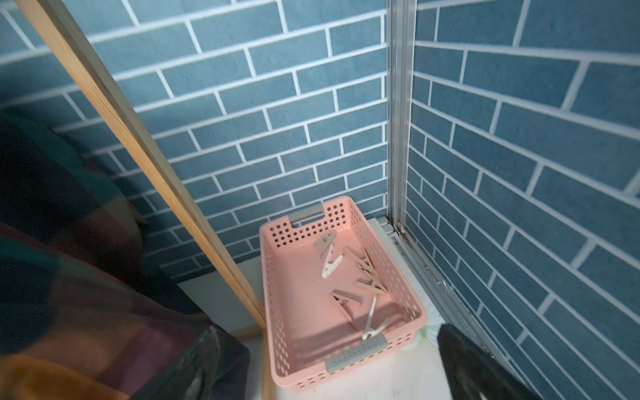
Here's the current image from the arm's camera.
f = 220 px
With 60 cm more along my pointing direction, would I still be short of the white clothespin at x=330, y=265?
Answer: no
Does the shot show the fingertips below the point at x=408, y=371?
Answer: no
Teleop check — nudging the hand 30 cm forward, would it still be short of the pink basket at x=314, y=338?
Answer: no
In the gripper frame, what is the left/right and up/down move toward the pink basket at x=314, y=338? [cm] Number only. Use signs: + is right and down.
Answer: -1.6, 26.0
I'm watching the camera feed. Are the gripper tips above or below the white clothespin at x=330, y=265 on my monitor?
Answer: below
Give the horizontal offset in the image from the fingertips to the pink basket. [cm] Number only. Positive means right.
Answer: -1.6
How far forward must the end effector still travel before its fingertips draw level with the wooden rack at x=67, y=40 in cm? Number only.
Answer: 11.7
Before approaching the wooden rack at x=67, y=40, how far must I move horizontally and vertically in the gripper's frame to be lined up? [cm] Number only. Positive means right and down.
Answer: -17.2, -11.4
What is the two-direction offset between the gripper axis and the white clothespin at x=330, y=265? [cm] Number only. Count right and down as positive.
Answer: 1.2, 22.4
